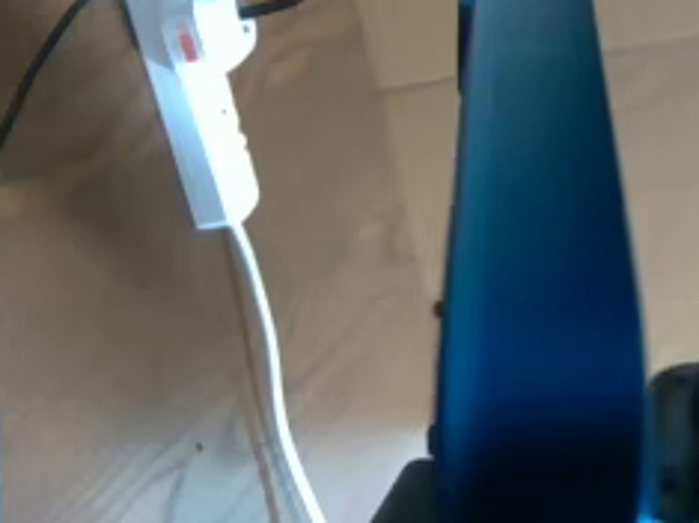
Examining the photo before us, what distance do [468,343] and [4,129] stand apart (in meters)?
0.470

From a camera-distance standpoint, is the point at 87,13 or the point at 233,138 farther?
the point at 233,138

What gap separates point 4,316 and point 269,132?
33.4 centimetres

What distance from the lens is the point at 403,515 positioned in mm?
80

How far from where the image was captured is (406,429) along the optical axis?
3.224 ft

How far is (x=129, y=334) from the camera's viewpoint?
0.574 m

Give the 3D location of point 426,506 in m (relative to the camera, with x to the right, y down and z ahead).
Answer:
(0.007, 0.020, 0.082)

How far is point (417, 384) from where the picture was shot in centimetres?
104.2

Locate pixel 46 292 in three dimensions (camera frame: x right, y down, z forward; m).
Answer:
(-0.146, 0.014, 0.511)

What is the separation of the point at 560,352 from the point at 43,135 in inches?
19.51

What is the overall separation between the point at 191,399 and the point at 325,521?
0.213 meters

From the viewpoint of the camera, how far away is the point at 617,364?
0.195 ft

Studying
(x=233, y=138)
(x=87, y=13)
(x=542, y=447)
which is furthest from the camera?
(x=233, y=138)

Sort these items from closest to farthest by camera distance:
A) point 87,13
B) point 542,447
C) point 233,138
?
1. point 542,447
2. point 87,13
3. point 233,138

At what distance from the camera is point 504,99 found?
83 mm

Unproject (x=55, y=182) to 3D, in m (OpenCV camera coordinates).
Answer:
(-0.148, -0.042, 0.528)

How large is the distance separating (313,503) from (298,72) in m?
0.355

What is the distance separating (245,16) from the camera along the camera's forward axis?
0.618m

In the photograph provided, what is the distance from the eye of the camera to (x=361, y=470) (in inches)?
33.89

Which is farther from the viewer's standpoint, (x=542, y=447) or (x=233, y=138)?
(x=233, y=138)

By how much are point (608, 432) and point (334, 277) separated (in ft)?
2.649

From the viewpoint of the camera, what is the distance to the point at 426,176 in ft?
3.487
